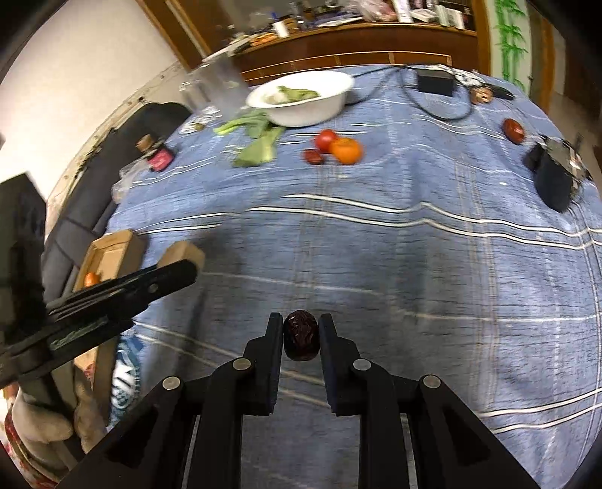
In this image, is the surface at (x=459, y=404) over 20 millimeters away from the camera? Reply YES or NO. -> YES
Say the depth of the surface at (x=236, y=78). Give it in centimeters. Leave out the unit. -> 29.8
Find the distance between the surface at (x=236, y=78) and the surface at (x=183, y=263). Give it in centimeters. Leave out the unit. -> 34.9
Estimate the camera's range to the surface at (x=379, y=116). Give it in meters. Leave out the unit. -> 0.253
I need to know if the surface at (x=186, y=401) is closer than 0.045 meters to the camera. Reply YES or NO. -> NO
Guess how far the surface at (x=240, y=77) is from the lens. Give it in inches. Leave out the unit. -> 12.0
